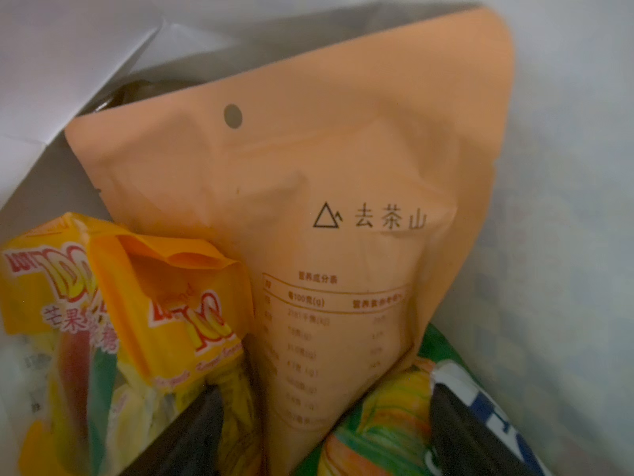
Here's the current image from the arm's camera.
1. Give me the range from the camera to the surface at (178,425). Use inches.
Roughly 2.8 inches.
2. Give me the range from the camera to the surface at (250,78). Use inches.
Roughly 3.6 inches.
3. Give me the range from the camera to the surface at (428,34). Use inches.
Roughly 2.5 inches.
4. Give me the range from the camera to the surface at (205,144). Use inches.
Roughly 4.1 inches.
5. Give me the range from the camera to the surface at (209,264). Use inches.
Roughly 3.9 inches.
